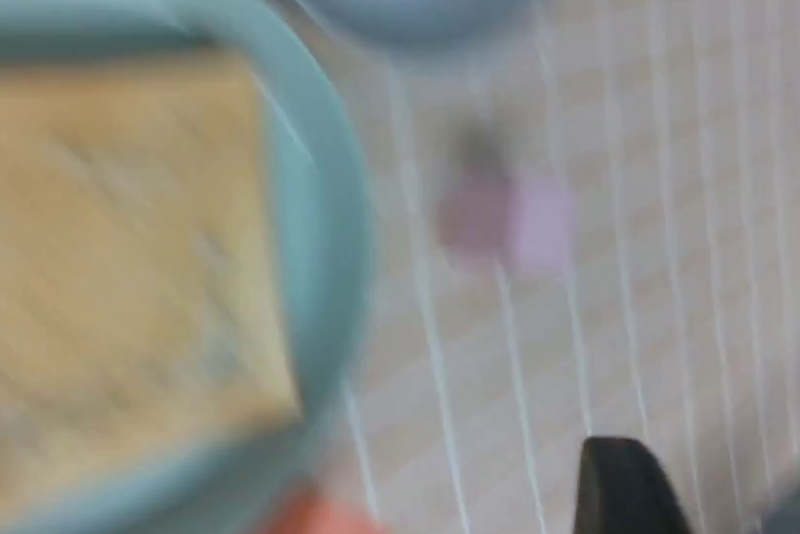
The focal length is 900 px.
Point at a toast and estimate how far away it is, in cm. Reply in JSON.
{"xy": [35, 198], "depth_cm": 22.0}
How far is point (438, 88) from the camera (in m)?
0.349
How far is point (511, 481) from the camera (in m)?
0.403
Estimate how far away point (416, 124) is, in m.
0.342
